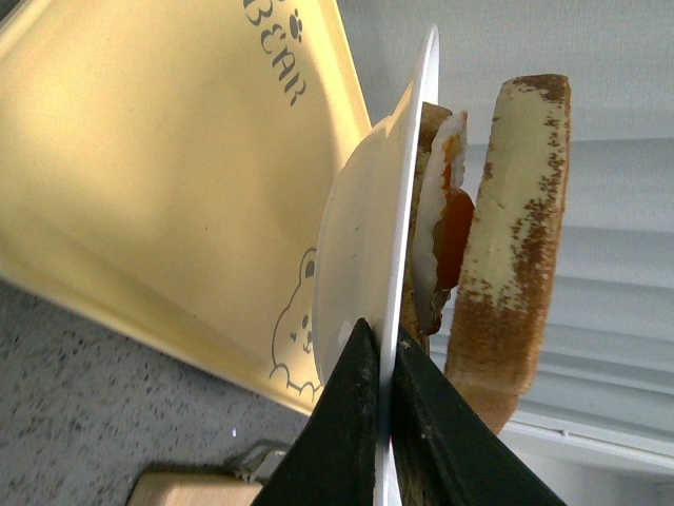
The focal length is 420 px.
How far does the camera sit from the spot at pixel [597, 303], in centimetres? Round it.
55 cm from the camera.
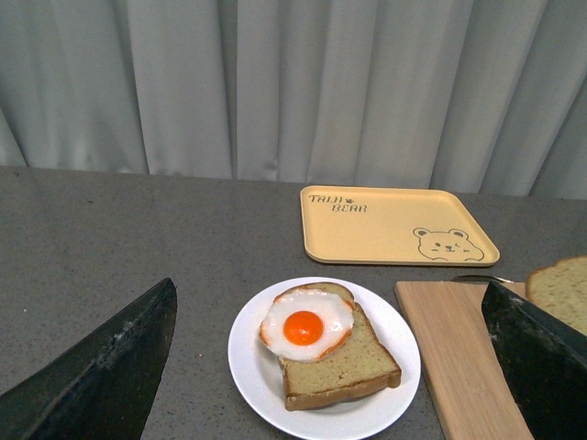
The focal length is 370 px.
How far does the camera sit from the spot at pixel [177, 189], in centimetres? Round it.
71 cm from the camera.
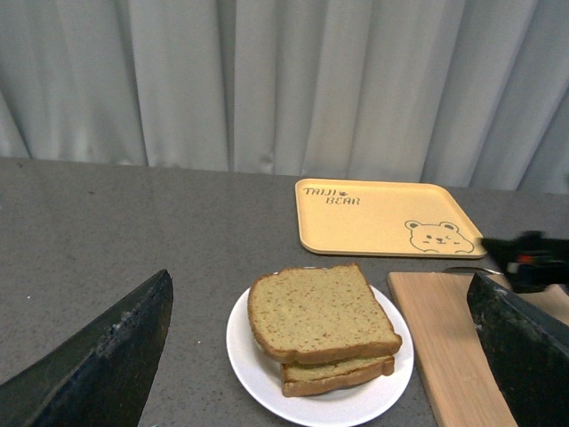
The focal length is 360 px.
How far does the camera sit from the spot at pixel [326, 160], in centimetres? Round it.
73 cm from the camera.
